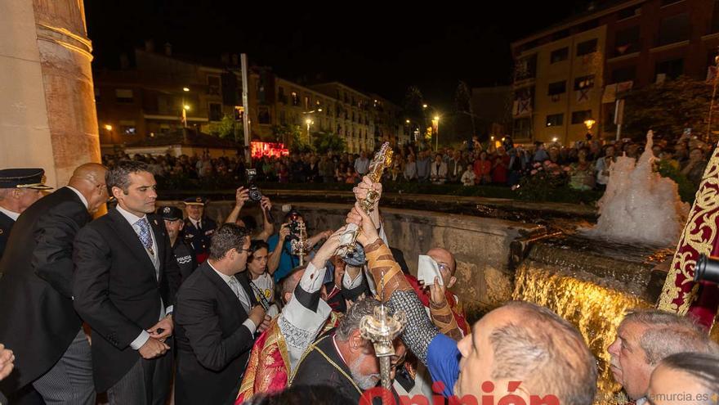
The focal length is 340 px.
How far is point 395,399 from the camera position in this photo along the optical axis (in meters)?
1.75

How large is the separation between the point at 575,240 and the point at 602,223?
3.51 feet

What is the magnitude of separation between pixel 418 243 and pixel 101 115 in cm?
4245

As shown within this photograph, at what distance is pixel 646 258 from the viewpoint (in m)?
4.12

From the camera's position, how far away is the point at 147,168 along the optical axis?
313 centimetres

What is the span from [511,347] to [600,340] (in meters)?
3.80

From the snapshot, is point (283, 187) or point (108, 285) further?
point (283, 187)

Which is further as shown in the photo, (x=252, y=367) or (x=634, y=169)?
(x=634, y=169)

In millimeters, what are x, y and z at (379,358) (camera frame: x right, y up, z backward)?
(101, -787, -1729)

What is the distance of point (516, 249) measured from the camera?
5.26m

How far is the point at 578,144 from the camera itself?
13000 mm

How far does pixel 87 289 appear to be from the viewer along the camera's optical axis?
2.60 m

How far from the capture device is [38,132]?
13.5 ft

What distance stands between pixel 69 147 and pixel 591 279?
22.4ft

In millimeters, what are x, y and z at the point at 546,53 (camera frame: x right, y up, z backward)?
(18175, 14476, -33375)

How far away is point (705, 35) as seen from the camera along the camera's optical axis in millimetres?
24047

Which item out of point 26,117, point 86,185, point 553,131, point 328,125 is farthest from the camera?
point 328,125

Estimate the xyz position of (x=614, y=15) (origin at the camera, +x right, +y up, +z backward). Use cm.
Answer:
(2127, 1552, -2856)

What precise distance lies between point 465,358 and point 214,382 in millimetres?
2547

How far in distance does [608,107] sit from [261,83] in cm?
2890

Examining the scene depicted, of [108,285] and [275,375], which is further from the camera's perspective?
[108,285]

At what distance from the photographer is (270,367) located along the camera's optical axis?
2.06 meters

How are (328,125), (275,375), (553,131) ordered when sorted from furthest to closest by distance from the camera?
1. (328,125)
2. (553,131)
3. (275,375)
